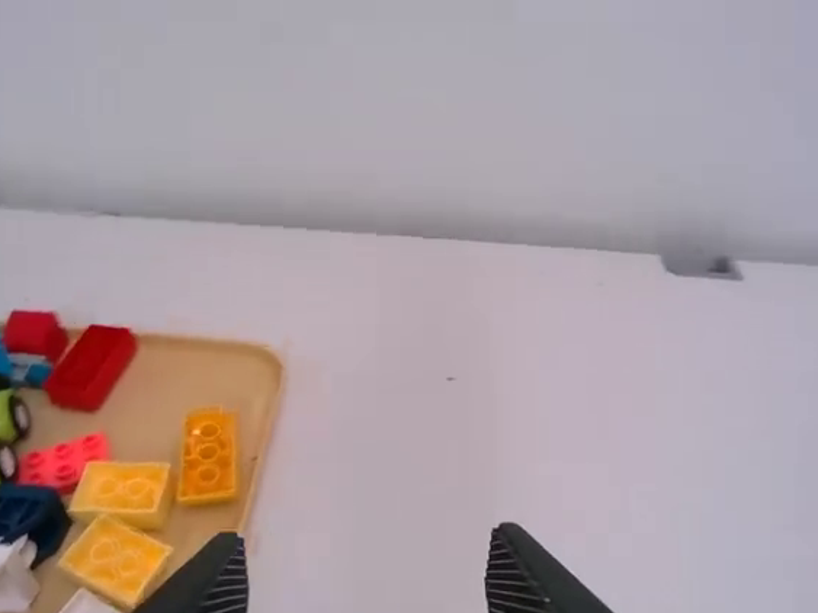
<question>The red block @ (89, 369) less wide than 7 centimeters?</question>
<answer>yes</answer>
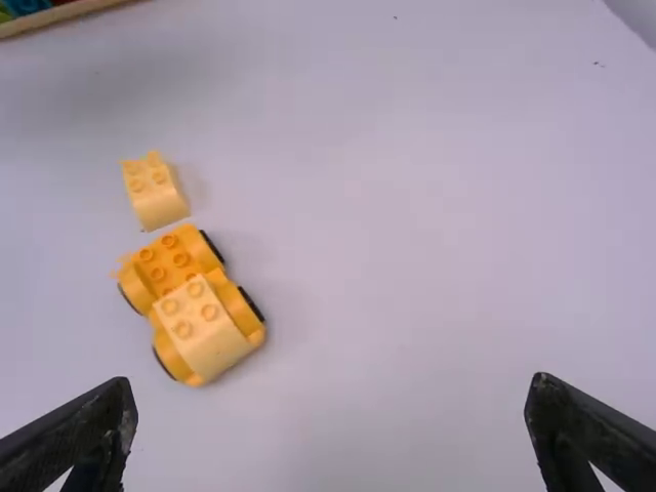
<question>The small yellow studded plastic block @ (160, 205) less wide than 2 centimeters?</question>
<answer>no</answer>
